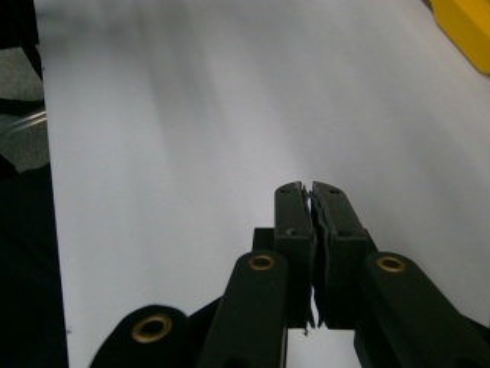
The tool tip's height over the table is 7 cm.
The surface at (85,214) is 0 cm above the table.
